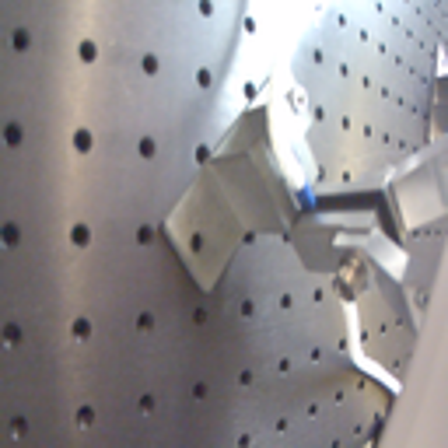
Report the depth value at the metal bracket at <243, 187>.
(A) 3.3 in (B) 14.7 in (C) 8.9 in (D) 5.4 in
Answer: (D) 5.4 in
